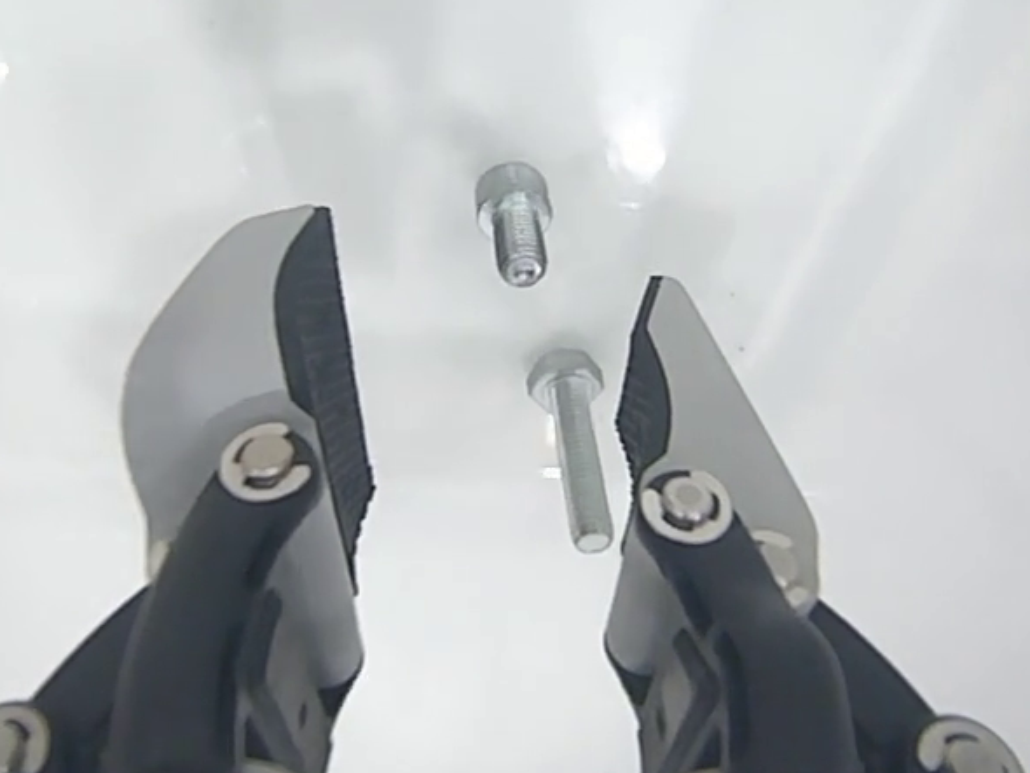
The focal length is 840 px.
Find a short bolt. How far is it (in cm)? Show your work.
Location: (512, 220)
Opposite edges: (513, 163), (513, 287)
Span in pixels = 287 - 163 = 124 px
True span ≈ 2.1 cm
Depth = focal length · true span / span in pixels = 840 · 2.1 / 124 = 14.2 cm
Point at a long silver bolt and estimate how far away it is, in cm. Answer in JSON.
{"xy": [568, 451], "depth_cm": 16.3}
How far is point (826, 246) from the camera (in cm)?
15.9
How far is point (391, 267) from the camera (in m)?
0.15
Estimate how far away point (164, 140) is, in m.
0.13
